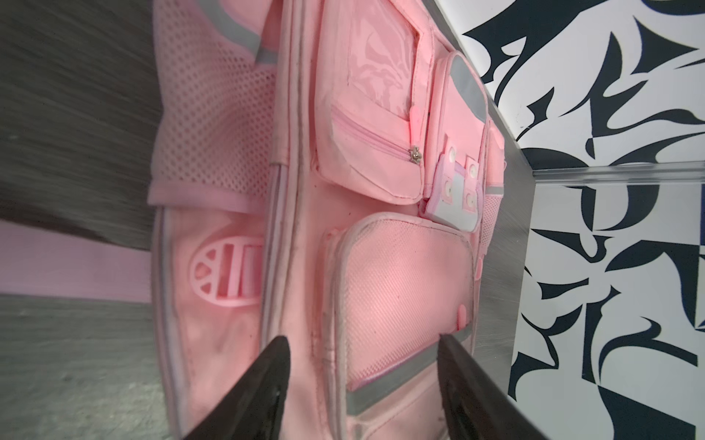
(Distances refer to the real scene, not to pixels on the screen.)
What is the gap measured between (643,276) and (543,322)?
0.229 meters

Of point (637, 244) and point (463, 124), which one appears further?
point (637, 244)

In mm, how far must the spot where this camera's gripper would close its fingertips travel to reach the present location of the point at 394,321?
108

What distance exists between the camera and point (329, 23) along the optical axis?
144mm

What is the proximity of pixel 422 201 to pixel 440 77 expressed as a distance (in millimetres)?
118

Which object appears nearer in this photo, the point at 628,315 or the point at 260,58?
the point at 260,58

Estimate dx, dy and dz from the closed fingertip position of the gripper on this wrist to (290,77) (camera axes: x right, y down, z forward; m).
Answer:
(-0.035, -0.116, 0.034)

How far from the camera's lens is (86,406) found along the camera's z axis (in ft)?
0.417

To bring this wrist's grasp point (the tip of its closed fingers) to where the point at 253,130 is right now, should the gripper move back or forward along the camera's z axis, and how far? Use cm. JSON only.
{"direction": "forward", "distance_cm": 4.6}

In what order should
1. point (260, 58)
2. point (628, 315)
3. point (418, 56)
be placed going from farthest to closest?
point (628, 315) > point (418, 56) > point (260, 58)

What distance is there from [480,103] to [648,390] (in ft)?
2.236

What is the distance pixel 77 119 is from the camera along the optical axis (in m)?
0.120

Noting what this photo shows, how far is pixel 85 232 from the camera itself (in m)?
0.124

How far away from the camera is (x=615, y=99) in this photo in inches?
17.95

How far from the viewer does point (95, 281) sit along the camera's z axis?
12.7cm

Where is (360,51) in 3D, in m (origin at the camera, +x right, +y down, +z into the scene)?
(0.000, -0.106, 0.174)

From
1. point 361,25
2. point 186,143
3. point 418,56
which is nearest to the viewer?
point 186,143

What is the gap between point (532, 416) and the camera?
0.622 meters

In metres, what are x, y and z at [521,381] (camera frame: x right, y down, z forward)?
(0.426, 0.422, 0.653)

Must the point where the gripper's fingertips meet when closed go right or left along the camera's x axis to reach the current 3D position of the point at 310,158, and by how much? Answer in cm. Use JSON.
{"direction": "left", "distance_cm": 2.8}

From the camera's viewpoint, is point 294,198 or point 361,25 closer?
point 294,198

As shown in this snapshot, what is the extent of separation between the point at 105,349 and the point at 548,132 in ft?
2.523

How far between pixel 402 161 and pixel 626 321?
720 millimetres

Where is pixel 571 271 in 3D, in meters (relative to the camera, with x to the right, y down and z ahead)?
(0.553, 0.146, 0.645)

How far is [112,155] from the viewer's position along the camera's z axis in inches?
5.07

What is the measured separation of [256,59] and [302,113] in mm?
36

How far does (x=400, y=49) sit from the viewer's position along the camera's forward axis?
0.682 ft
